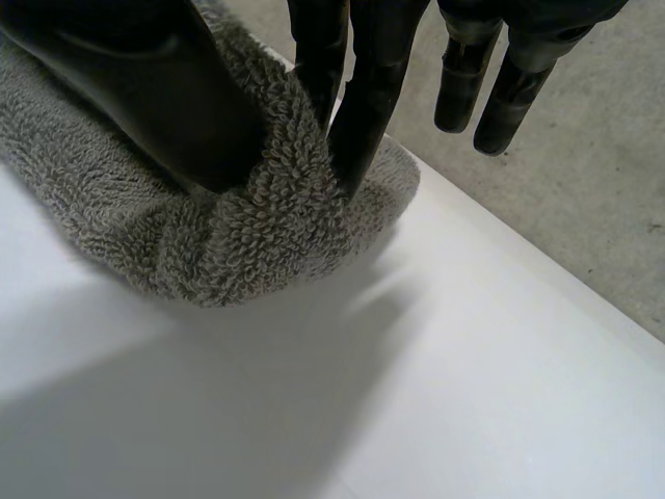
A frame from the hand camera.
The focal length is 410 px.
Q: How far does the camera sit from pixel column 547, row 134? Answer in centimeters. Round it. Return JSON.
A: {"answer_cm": 55}
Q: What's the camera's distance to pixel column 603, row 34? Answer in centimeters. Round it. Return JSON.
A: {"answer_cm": 50}
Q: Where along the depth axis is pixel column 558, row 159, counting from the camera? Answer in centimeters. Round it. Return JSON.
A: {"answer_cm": 55}
